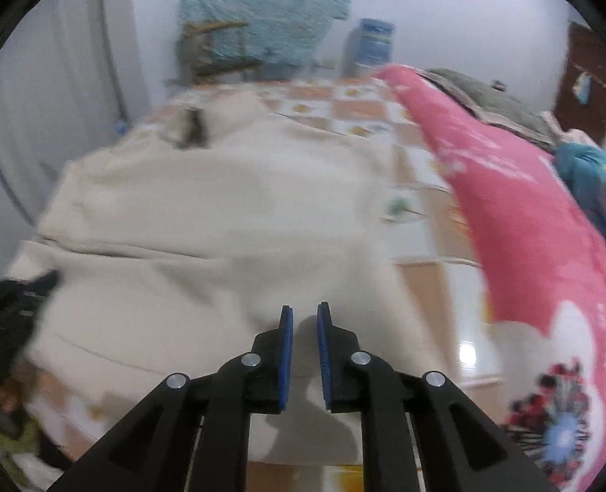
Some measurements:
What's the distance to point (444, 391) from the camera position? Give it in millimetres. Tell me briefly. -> Maybe 56mm.
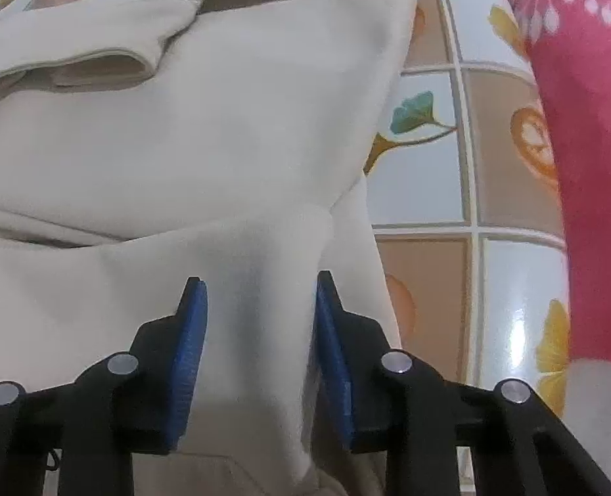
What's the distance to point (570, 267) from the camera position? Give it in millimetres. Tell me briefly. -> Maybe 154mm.
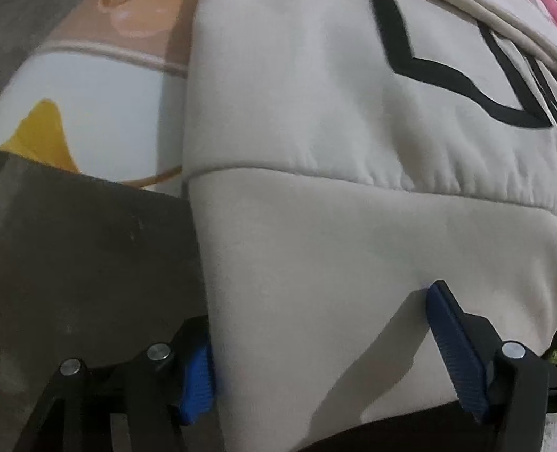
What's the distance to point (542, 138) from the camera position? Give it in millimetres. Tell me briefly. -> Maybe 138mm.
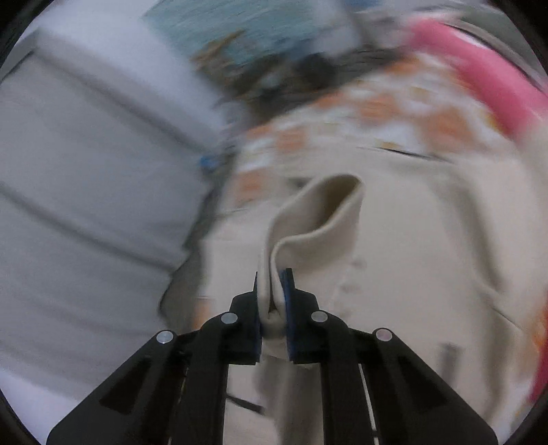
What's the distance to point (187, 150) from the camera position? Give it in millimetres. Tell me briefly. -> Maybe 1695mm.
